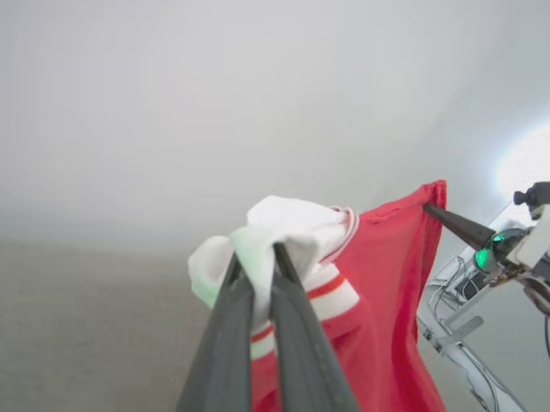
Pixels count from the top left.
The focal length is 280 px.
pixel column 305, row 102 depth estimate (cm):
47.7
pixel column 333, row 88 / pixel column 305, row 102 distance (cm):
5.5
nearer item, pixel column 224, row 26 vs pixel column 236, row 113:
pixel column 224, row 26
nearest to cam (pixel column 333, row 88|pixel column 70, row 56):
pixel column 70, row 56
spatial distance pixel column 224, row 26 to pixel column 279, row 79 (cm):
11.3
shallower of pixel column 279, row 79 and pixel column 121, row 107:
pixel column 121, row 107
